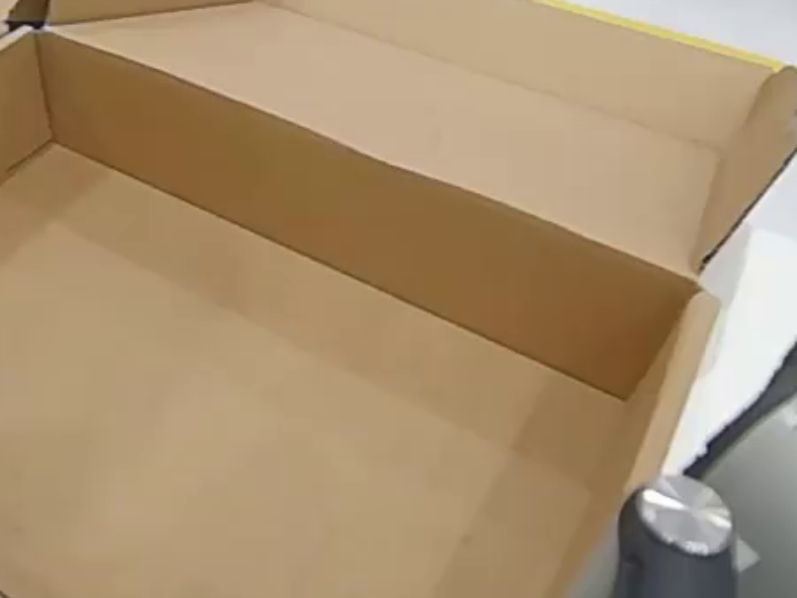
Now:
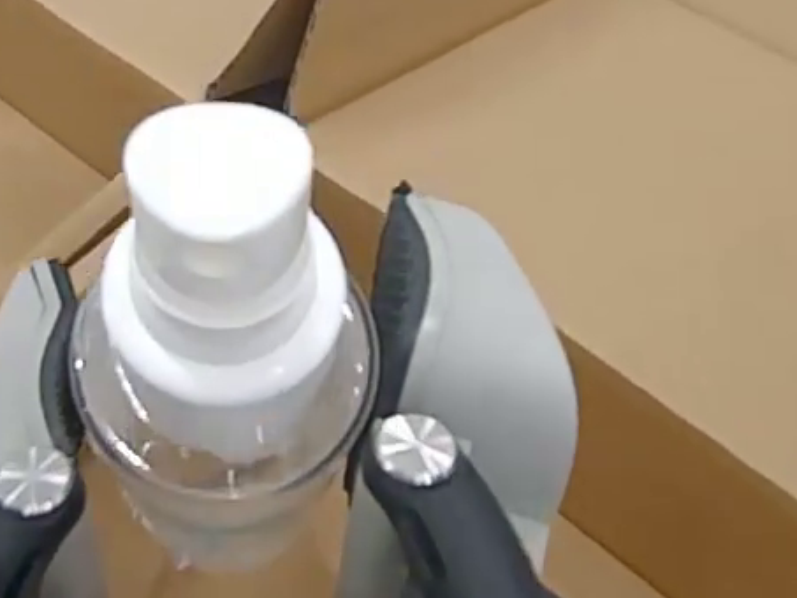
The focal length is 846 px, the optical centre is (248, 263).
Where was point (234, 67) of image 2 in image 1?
[17, 8]
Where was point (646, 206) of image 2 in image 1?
[244, 57]
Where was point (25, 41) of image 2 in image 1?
out of view
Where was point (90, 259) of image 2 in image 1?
out of view
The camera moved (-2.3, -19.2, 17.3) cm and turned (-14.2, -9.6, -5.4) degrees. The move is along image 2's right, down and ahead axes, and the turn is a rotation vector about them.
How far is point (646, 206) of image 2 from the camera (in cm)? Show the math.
In image 1: (244, 57)
Lens distortion: too large to triangulate
Depth ~ 22.1 cm
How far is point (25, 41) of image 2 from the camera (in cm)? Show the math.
In image 1: out of view, so can't triangulate
Depth ~ 27.3 cm
